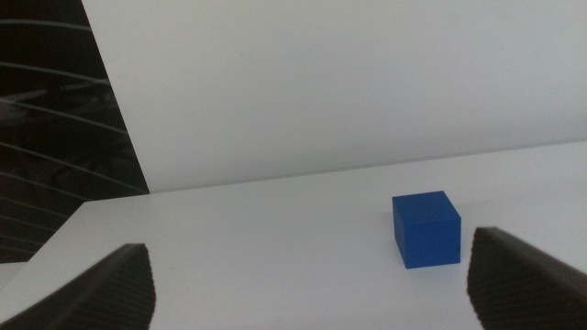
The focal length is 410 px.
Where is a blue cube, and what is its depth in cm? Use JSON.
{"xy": [426, 218], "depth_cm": 37.1}
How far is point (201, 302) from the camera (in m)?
0.392
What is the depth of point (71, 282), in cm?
9.4
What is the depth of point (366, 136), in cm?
62.2
